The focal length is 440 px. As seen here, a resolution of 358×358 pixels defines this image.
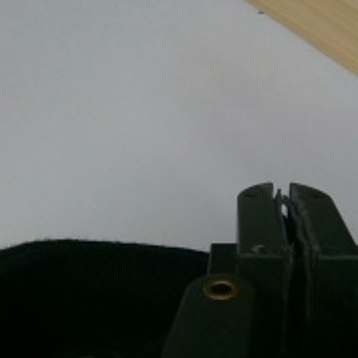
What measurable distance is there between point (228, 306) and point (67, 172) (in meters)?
0.202

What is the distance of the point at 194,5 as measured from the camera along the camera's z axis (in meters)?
0.320

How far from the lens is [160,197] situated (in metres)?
0.238

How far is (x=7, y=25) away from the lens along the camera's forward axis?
1.096 ft

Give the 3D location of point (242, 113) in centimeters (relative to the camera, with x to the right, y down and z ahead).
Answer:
(3.9, -3.9, 26.1)

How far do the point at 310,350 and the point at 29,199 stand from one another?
20.2 cm

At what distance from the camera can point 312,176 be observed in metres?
0.232

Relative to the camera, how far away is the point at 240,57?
0.938ft

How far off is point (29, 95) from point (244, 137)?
0.141 m

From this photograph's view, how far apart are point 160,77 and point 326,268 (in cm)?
22.7

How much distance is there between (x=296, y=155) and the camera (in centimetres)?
24.0

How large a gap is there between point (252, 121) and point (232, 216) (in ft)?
0.208

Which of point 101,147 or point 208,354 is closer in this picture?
point 208,354

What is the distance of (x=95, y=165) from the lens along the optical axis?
25.6cm

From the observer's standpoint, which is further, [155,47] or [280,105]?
[155,47]

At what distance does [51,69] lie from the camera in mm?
303

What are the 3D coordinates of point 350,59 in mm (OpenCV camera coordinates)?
(123, -86, 301)

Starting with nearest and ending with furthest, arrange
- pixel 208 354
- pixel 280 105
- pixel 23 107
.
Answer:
pixel 208 354, pixel 280 105, pixel 23 107

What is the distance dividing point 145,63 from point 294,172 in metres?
0.126

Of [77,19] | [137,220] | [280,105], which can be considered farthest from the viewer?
[77,19]

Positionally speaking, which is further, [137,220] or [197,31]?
[197,31]

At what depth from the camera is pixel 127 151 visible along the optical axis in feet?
0.845

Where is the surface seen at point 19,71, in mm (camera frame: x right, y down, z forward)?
(-104, -71, 306)
